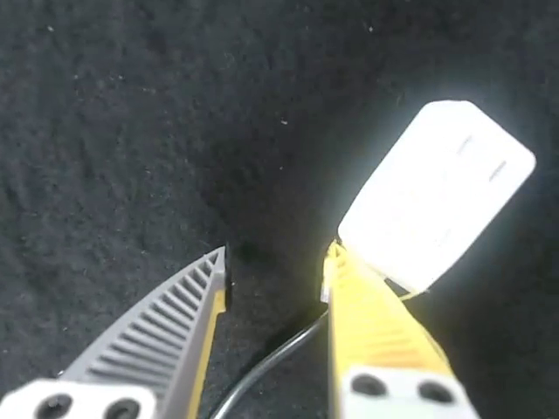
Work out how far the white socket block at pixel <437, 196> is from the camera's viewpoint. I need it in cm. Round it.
From where the picture was taken, the white socket block at pixel <437, 196> is about 11cm away.
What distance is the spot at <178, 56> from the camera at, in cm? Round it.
From the viewpoint of this photo, the spot at <178, 56> is 12cm away.
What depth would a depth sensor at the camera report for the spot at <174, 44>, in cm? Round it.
The camera sees the spot at <174, 44> at a depth of 12cm.
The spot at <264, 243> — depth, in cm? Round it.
Seen from the camera, the spot at <264, 243> lies at a depth of 13cm.
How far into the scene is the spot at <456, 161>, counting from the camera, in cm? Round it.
The camera sees the spot at <456, 161> at a depth of 11cm.
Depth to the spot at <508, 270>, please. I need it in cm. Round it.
The camera sees the spot at <508, 270> at a depth of 13cm.
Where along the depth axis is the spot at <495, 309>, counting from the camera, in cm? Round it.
From where the picture was taken, the spot at <495, 309> is about 14cm away.
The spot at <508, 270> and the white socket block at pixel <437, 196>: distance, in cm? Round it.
The distance of the spot at <508, 270> from the white socket block at pixel <437, 196> is about 5cm.
